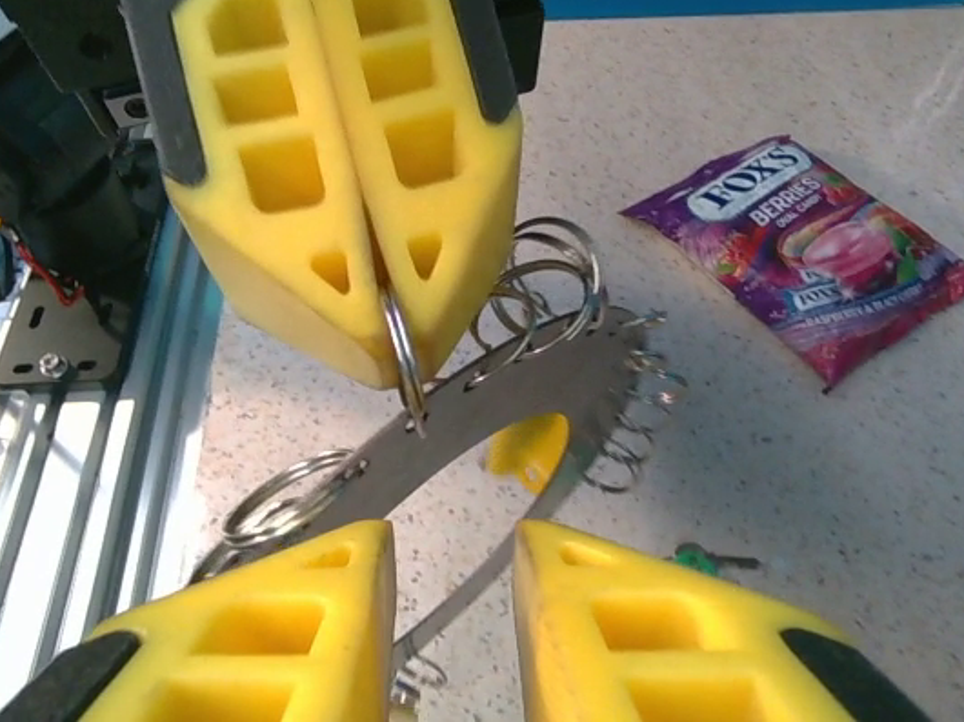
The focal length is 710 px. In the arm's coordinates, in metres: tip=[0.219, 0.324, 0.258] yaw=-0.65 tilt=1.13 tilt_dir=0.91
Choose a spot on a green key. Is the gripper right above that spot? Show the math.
Green key: pixel (706, 555)
Where the gripper would land: below the picture
Offset right in the picture ≈ 0.124 m
Offset up in the picture ≈ 0.081 m
Picture right, in the arm's axes = (cos(yaw), sin(yaw)) = (cos(-0.65), sin(-0.65)) = (0.796, -0.605)
Picture up, in the arm's axes = (-sin(yaw), cos(yaw)) = (0.605, 0.796)
Move = offset right × picture right + offset up × picture up = 0.124 × (0.796, -0.605) + 0.081 × (0.605, 0.796) = (0.148, -0.011) m
Target = tip + move = (0.219, 0.324) + (0.148, -0.011) = (0.367, 0.313) m
Length of the move = √(0.148² + (-0.011)²) = 0.148 m
Lined up (within 0.02 m)? 0.148 ≥ 0.02, so no
